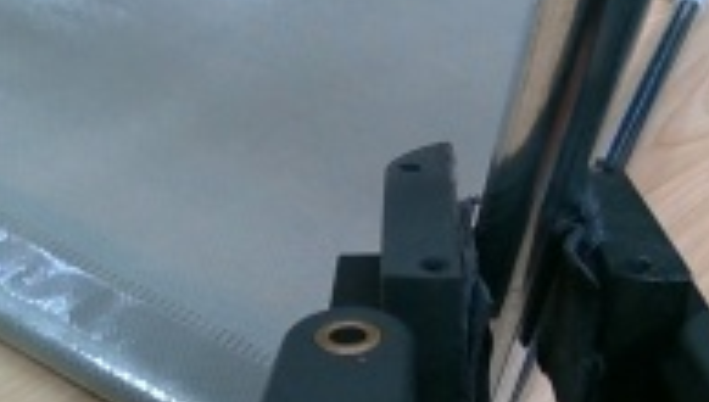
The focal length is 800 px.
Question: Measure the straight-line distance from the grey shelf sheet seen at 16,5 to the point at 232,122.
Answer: My estimate is 89 mm.

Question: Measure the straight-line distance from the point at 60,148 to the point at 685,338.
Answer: My estimate is 181 mm.

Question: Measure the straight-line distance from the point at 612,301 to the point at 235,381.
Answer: My estimate is 108 mm.

